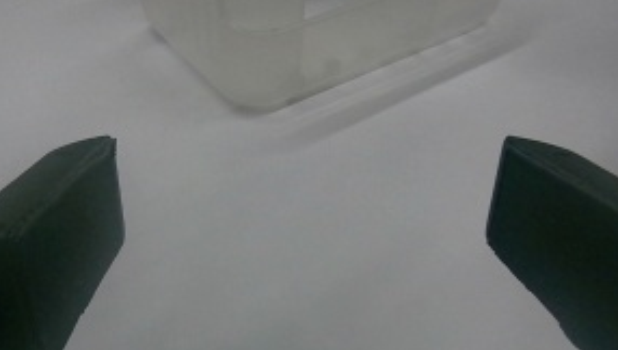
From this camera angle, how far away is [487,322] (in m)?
0.173

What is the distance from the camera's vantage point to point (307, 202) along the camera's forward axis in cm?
20.7

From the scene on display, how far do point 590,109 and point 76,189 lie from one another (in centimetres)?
29.0

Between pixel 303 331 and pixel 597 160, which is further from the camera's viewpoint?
pixel 597 160

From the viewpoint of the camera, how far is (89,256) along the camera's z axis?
0.081 meters

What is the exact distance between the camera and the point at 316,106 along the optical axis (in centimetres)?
25.9

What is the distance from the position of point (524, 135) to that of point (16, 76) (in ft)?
0.932

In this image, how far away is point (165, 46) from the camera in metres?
0.293

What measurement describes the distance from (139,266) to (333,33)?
0.475 ft

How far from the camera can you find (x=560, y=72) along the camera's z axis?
30.9 centimetres

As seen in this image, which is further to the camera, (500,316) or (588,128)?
(588,128)

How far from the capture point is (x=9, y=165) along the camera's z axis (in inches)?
8.13

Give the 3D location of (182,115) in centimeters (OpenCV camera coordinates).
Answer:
(-6.7, -3.1, 24.4)

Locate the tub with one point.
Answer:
(327, 5)

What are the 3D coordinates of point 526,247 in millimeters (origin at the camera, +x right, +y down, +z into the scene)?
(40, 13, 89)

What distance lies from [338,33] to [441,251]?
0.119 metres

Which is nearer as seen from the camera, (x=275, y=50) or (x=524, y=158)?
(x=524, y=158)

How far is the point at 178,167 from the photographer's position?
0.705 feet
